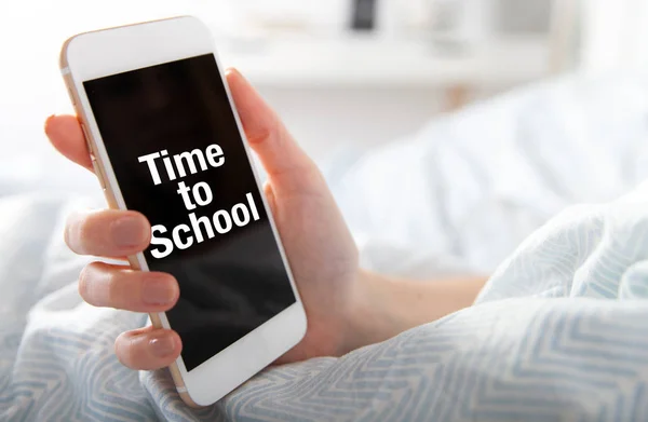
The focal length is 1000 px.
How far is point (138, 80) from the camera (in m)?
0.35
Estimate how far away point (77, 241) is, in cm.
33.7
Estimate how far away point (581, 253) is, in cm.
33.9
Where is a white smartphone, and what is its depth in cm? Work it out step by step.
Location: (187, 194)
Edge pixels: (125, 26), (255, 372)
Span in the image = √((255 - 125)² + (372 - 26)²) = 370 px
Real span ≈ 13.5 cm
Depth = focal length · real span / span in the image = 1000 · 13.5 / 370 = 36.5 cm
